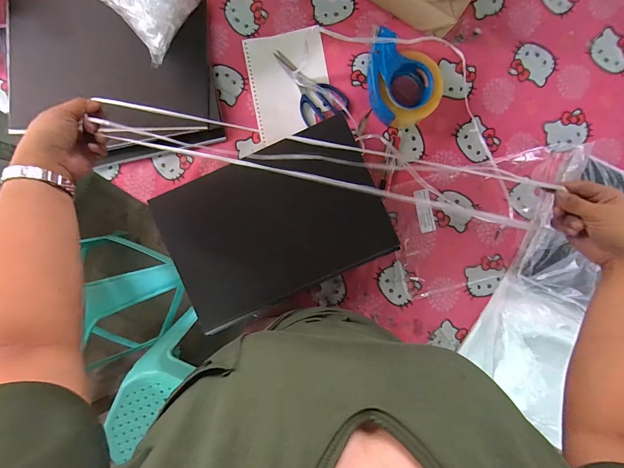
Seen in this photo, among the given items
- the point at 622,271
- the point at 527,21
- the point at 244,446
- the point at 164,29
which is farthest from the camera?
the point at 527,21

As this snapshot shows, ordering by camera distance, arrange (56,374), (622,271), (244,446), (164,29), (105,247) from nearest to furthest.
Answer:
(244,446) → (56,374) → (622,271) → (164,29) → (105,247)

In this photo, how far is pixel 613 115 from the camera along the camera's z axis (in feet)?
1.89

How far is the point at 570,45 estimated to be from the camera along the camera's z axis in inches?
22.57

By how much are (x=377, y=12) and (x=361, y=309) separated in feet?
1.90

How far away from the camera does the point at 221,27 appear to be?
0.59 metres

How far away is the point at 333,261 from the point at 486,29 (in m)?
0.52

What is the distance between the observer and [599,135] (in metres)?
0.58

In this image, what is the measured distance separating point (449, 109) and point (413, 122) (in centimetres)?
7.7

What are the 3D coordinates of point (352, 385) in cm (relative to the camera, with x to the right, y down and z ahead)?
(2.9, 10.8, 21.8)

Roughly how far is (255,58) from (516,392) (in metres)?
0.81

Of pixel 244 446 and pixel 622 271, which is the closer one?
pixel 244 446

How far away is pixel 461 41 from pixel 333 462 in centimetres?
69.4

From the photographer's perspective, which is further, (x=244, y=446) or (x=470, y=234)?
(x=470, y=234)

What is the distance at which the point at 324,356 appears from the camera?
240 mm

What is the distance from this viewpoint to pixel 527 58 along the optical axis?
0.58 meters

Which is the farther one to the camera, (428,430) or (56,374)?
(56,374)

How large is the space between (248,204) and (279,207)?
0.203ft

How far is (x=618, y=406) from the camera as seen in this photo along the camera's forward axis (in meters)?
0.30

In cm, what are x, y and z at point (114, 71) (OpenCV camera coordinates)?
(-40.7, -33.4, 62.7)

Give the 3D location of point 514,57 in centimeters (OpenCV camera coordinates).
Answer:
(38.5, -33.4, 57.8)

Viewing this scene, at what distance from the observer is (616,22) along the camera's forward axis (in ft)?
1.87

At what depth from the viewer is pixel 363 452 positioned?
0.19 m
